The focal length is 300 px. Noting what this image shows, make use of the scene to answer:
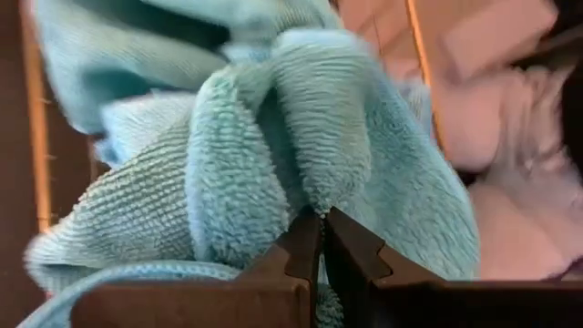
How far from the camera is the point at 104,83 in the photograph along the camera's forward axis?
151 mm

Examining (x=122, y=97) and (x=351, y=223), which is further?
(x=122, y=97)

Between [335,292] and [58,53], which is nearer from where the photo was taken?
[335,292]

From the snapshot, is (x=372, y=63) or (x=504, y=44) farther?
(x=504, y=44)

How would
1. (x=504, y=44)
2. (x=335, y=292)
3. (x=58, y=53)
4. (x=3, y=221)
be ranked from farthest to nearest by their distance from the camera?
1. (x=504, y=44)
2. (x=3, y=221)
3. (x=58, y=53)
4. (x=335, y=292)

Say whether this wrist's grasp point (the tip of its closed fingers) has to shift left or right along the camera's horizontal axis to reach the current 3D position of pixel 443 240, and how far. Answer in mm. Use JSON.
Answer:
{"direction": "right", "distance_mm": 49}

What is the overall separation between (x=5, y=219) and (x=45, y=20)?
0.18 metres

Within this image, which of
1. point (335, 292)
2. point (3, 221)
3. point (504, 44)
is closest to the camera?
point (335, 292)

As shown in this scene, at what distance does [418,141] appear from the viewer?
0.12m

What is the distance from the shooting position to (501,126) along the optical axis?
59.4 centimetres

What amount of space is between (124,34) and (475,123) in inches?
24.81

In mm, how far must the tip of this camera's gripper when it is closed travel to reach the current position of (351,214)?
11

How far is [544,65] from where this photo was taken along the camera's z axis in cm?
57.8

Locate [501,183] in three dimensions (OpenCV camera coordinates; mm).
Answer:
(424, 34, 597)

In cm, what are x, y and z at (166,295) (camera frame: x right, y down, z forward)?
(-1.5, 1.5, 3.5)

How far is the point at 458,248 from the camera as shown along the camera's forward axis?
0.383 feet

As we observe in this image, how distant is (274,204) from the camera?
0.327 feet

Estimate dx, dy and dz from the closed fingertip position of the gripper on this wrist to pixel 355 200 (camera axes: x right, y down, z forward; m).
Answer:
(0.013, -0.006, 0.004)

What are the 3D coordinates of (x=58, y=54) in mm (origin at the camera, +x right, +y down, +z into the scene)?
(-121, -58, 150)

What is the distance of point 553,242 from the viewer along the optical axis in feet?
1.80

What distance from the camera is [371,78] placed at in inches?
4.58

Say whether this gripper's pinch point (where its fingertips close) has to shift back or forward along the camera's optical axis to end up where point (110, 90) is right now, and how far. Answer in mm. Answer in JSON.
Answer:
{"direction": "forward", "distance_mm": 42}

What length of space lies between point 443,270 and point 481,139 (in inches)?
23.32

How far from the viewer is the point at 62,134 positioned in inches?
10.11

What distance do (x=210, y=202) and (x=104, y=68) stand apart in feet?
0.34

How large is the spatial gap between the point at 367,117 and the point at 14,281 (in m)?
0.30

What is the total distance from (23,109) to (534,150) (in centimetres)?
74.6
